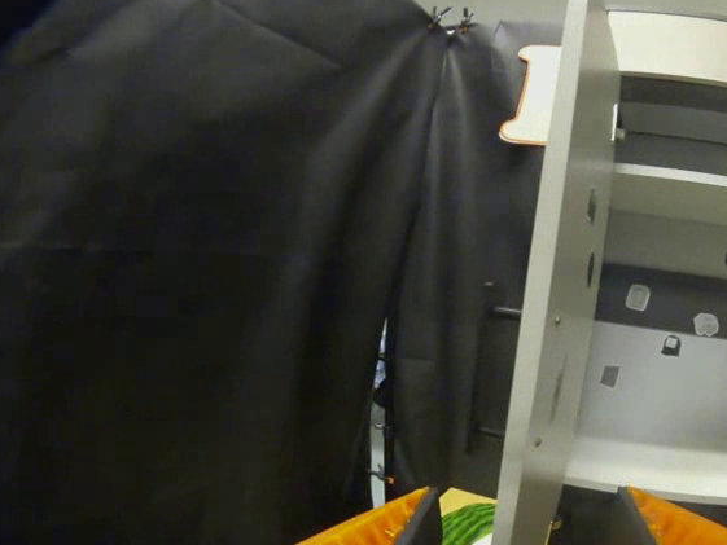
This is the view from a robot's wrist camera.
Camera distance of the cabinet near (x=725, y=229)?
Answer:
approximately 48.2 cm
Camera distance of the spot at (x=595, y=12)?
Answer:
approximately 23.7 cm
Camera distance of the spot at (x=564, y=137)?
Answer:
approximately 21.0 cm
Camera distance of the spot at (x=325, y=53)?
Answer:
approximately 59.5 cm
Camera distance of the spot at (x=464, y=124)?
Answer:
approximately 83.3 cm
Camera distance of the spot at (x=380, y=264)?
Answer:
approximately 77.1 cm
